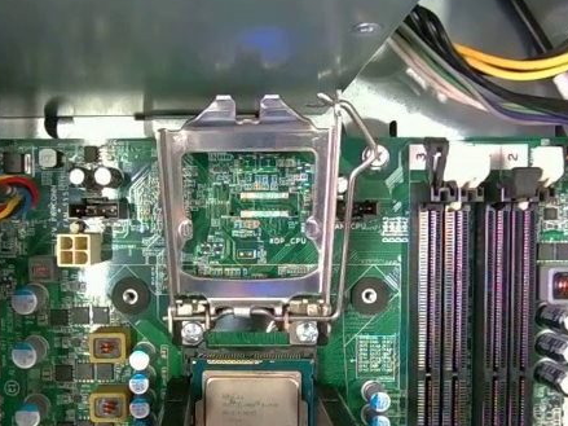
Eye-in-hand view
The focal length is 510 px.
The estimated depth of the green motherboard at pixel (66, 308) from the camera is 15.4 cm.
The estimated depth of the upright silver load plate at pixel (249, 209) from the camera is 16.0 cm.
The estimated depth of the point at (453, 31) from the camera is 17.7 cm.
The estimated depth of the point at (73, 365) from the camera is 15.4 cm.
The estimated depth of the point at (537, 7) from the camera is 18.0 cm.
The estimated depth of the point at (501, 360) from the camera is 16.1 cm.
